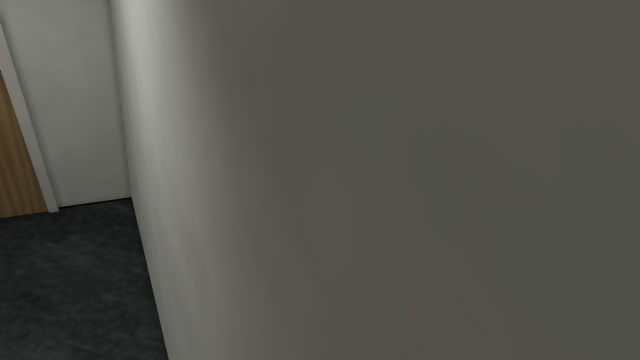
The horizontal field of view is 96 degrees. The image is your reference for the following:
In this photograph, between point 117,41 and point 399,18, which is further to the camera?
point 117,41

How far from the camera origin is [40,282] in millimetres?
1777

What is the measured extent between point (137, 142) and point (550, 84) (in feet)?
5.494

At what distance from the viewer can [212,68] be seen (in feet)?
1.379

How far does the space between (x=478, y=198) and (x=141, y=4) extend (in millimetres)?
1039

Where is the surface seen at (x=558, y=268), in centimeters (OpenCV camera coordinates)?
(9.8, 3.6, 11.9)

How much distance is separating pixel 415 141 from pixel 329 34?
10.7 centimetres

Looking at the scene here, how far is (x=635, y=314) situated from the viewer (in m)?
0.102

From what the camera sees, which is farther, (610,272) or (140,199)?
(140,199)

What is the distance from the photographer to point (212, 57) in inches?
16.31

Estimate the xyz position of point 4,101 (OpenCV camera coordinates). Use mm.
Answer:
(-1800, -448, 1648)

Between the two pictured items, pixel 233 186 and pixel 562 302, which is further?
pixel 233 186

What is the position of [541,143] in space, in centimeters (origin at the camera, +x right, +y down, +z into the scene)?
(9.0, -1.5, 11.8)

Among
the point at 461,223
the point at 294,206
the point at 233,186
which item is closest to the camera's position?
the point at 461,223

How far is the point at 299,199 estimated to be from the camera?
0.900 feet

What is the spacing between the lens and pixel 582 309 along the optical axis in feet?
0.374

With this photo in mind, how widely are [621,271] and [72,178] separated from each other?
2.793 metres

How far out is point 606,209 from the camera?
4.12 inches

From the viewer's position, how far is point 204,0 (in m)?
0.410

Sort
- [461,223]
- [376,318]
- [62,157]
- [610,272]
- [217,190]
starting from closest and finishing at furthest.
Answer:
[610,272], [461,223], [376,318], [217,190], [62,157]

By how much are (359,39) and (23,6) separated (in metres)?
2.162

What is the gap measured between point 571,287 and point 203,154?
0.515m

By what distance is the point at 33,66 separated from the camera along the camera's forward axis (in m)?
1.637
